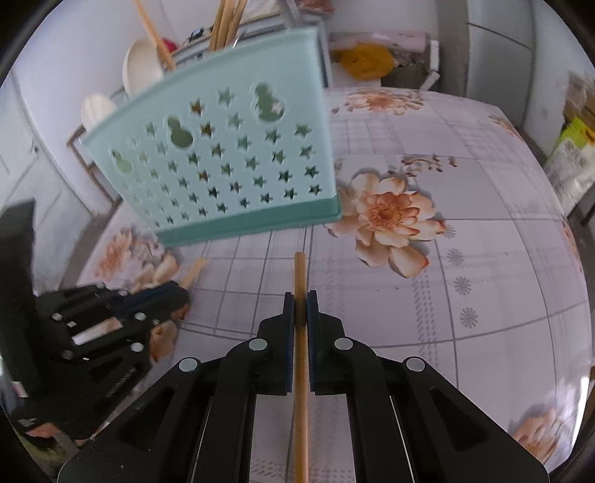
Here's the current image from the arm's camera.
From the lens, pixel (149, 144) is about 11.5cm away.
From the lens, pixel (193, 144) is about 12.3cm away.
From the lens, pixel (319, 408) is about 10.7cm away.
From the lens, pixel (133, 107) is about 8.9cm away.
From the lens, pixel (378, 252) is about 16.2cm away.
